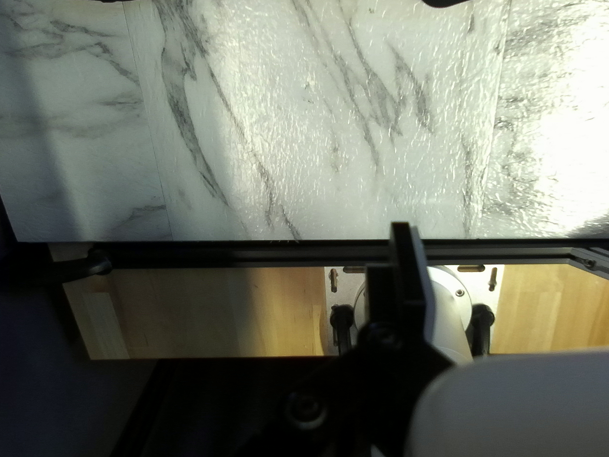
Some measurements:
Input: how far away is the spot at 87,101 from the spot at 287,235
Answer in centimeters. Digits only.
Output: 21.4
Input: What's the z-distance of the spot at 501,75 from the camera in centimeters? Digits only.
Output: 41.2
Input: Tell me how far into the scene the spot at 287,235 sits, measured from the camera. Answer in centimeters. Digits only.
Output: 50.3
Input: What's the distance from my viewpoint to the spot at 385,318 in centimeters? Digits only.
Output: 10.9
